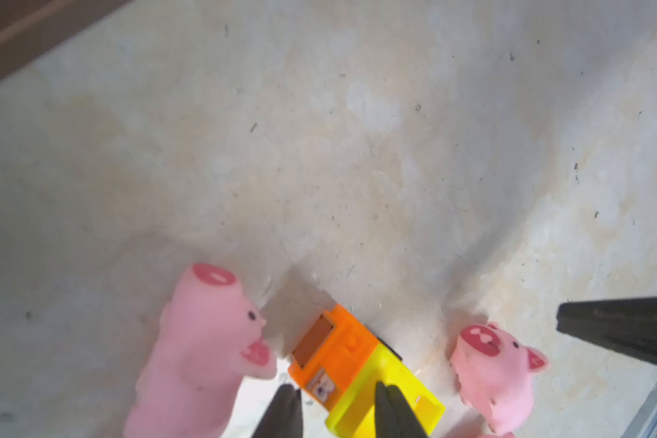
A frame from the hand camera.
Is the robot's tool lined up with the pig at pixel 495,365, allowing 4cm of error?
no
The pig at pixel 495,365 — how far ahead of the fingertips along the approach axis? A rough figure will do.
1in
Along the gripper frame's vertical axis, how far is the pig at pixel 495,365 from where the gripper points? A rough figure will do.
down: 1in
